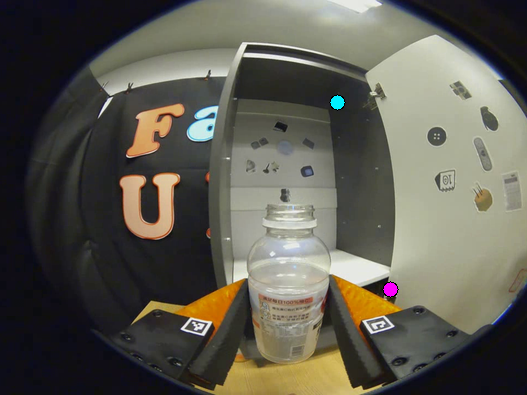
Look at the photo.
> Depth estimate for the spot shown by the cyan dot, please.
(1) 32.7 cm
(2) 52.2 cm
2
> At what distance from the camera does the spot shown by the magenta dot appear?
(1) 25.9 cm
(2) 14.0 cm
1
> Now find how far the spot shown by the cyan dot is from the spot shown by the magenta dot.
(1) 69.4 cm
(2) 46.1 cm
1
